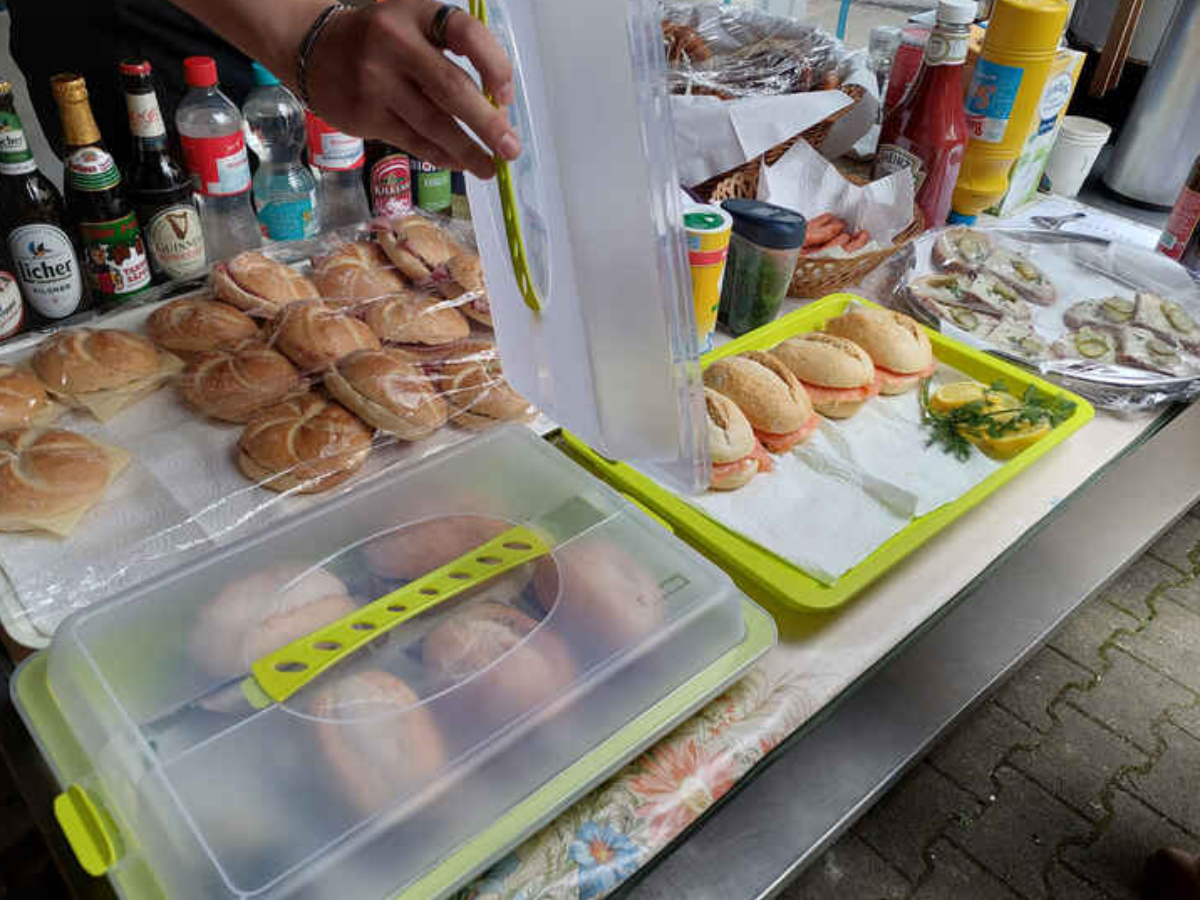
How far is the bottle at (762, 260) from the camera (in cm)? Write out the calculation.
Edge pixels: (747, 199), (742, 335)
Real size ≈ 13.9 cm
Apparent size = √((747 - 742)² + (335 - 199)²) = 136 px
Focal length ≈ 930 px
Depth = focal length · real size / apparent size = 930 · 13.9 / 136 = 95.1 cm
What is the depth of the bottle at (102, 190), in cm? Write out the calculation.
Edge pixels: (61, 74), (128, 301)
Real size ≈ 24.9 cm
Apparent size = √((128 - 61)² + (301 - 74)²) = 237 px
Depth = focal length · real size / apparent size = 930 · 24.9 / 237 = 97.7 cm
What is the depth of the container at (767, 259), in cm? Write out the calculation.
Edge pixels: (741, 198), (737, 337)
Real size ≈ 14.2 cm
Apparent size = √((741 - 737)² + (337 - 198)²) = 139 px
Depth = focal length · real size / apparent size = 930 · 14.2 / 139 = 95.0 cm
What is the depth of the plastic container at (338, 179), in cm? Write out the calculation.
Edge pixels: (317, 116), (327, 234)
Real size ≈ 13.7 cm
Apparent size = √((327 - 317)² + (234 - 116)²) = 118 px
Depth = focal length · real size / apparent size = 930 · 13.7 / 118 = 108.0 cm
